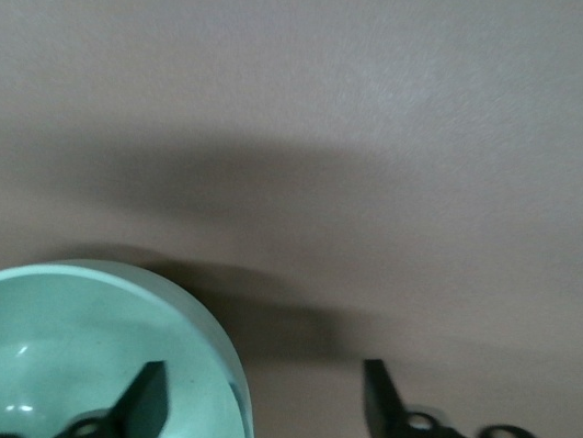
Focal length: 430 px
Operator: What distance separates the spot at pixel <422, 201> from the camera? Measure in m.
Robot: 0.181 m
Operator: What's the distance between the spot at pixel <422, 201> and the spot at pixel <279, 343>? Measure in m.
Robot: 0.091 m
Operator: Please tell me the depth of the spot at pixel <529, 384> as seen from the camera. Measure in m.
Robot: 0.194 m
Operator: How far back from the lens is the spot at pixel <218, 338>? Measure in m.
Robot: 0.155 m
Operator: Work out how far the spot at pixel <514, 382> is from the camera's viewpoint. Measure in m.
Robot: 0.194 m
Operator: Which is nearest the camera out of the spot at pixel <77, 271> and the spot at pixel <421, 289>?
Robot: the spot at pixel <77, 271>
